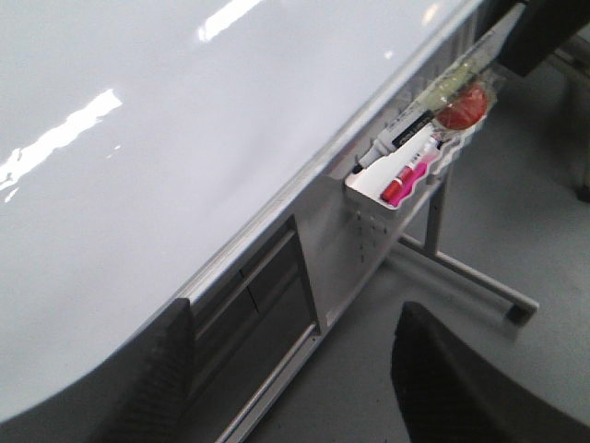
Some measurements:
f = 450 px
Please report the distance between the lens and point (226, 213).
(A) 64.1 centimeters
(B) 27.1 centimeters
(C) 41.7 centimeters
(C)
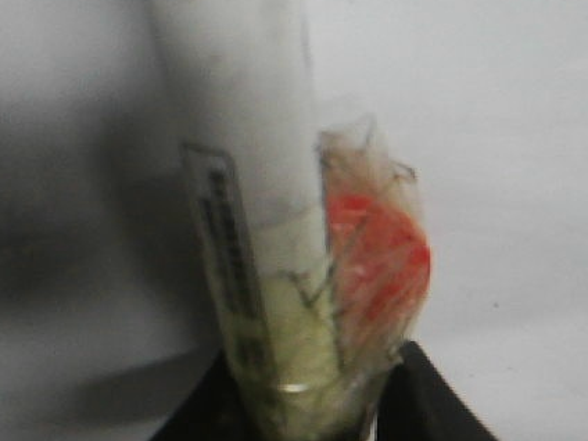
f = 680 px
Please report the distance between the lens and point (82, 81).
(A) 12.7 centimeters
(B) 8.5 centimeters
(B)
